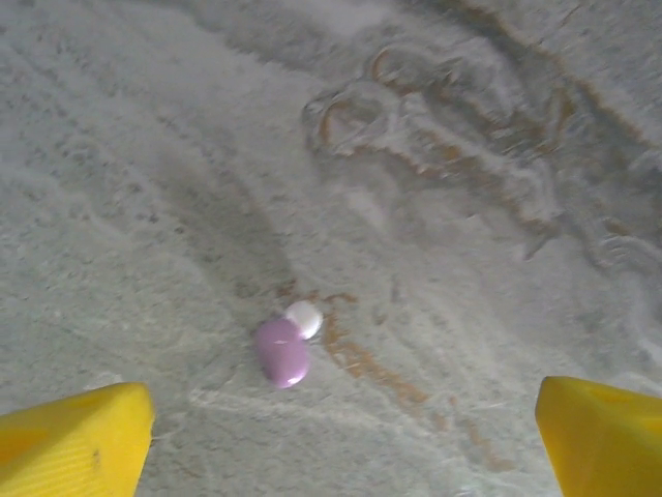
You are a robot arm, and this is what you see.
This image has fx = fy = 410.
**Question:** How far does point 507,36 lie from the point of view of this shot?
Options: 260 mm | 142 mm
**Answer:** 142 mm

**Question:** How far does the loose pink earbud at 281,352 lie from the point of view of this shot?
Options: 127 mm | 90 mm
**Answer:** 127 mm

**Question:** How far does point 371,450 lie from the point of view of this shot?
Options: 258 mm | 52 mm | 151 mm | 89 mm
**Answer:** 151 mm

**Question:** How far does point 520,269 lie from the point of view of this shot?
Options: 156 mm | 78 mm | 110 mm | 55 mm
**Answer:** 156 mm

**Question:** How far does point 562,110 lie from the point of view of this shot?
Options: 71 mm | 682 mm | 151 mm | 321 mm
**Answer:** 151 mm

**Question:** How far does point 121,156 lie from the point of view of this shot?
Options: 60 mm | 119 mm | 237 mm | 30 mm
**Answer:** 119 mm

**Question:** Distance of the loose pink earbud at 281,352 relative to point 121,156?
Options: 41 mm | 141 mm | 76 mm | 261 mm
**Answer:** 76 mm

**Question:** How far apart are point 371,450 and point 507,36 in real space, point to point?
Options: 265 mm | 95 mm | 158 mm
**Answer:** 158 mm

